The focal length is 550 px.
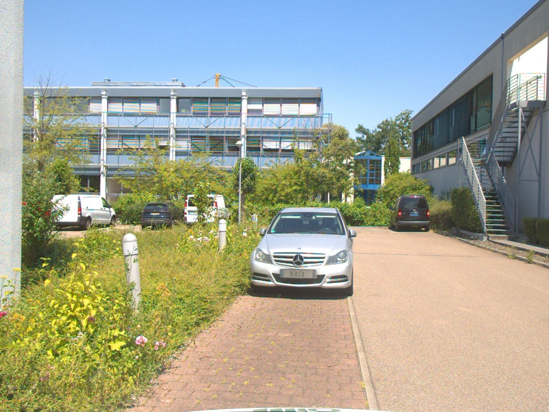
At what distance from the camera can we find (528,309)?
8534 mm

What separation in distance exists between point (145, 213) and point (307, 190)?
1031cm

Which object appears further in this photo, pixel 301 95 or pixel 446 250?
pixel 301 95

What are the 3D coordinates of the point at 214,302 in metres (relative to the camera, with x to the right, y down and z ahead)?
(-0.81, 1.23, 7.46)

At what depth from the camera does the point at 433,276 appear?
1216 centimetres

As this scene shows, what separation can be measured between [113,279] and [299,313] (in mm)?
2600

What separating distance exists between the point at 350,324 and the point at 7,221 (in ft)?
21.9

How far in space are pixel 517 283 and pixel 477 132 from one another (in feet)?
74.1

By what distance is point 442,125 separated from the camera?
42.7 meters

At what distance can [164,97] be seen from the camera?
46433mm

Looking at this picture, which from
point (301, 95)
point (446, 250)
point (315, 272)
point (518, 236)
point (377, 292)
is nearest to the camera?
point (315, 272)

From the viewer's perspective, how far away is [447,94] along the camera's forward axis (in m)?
40.4

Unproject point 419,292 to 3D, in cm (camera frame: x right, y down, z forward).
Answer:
(257, 146, 987)

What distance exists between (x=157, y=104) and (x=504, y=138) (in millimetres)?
29389

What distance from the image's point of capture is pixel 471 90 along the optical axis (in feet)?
113

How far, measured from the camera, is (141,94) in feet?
153

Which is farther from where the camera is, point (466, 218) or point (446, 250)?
point (466, 218)

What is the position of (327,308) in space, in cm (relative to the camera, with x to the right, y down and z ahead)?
(80, 147, 839)

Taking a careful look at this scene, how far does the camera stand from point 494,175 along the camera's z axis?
24.6 meters

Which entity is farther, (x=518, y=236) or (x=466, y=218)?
(x=466, y=218)

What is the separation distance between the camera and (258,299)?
9171 millimetres

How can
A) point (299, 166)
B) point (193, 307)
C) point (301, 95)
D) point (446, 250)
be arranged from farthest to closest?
point (301, 95)
point (299, 166)
point (446, 250)
point (193, 307)

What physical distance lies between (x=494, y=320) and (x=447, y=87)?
116ft
